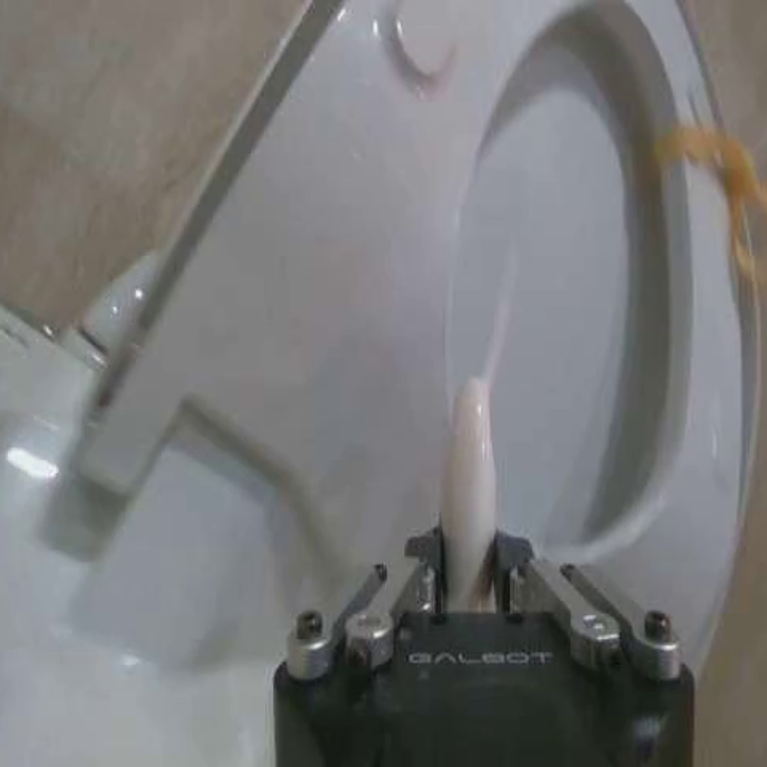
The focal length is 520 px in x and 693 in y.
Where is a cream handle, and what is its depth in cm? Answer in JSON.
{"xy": [472, 456], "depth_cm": 18.7}
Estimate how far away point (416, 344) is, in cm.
24.4
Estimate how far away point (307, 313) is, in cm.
22.4
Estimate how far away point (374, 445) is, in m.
0.249
